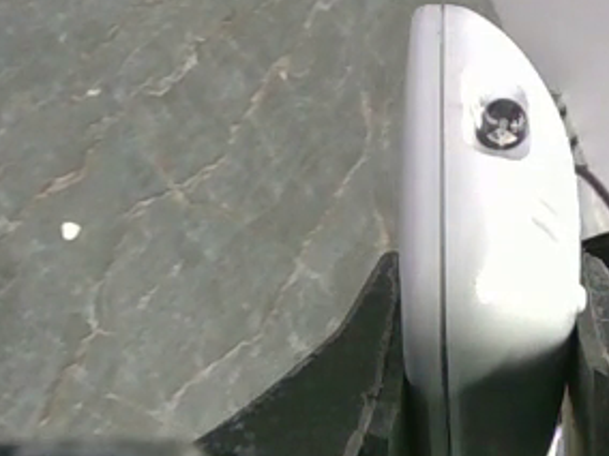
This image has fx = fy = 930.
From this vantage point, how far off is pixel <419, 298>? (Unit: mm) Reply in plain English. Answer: Its depth is about 100 millimeters.
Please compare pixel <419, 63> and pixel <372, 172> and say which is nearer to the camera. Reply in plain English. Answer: It's pixel <419, 63>.
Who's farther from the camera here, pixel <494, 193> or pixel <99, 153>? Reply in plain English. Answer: Pixel <99, 153> lies farther out.
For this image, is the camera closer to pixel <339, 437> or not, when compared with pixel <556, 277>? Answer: yes
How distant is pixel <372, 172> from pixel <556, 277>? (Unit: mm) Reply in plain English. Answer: Looks like 423 millimeters.
